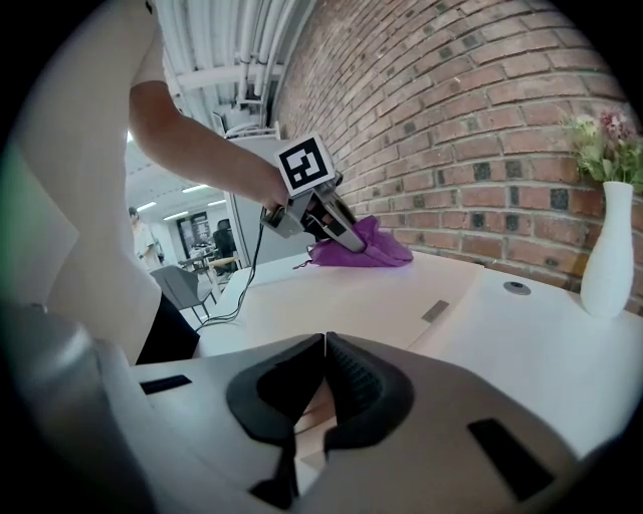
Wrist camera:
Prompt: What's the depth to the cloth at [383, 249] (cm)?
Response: 24.5 centimetres

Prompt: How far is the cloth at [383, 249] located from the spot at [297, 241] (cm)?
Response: 91.3 centimetres

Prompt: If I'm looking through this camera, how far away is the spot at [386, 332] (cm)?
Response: 12.7 centimetres

